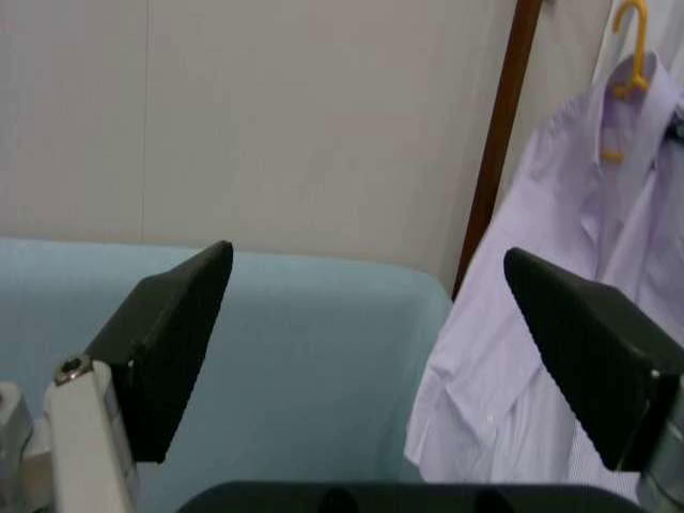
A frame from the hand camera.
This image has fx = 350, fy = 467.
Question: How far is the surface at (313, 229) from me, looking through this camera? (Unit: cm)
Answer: 79.6 centimetres

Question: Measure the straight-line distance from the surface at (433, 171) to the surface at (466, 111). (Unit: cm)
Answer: 14.2 centimetres

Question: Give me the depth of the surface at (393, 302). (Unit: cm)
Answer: 77.4 centimetres

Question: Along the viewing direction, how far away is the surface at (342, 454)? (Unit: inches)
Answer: 30.8 inches

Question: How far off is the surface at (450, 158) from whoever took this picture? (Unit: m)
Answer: 0.896 metres

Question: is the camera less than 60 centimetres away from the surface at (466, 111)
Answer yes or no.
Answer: No

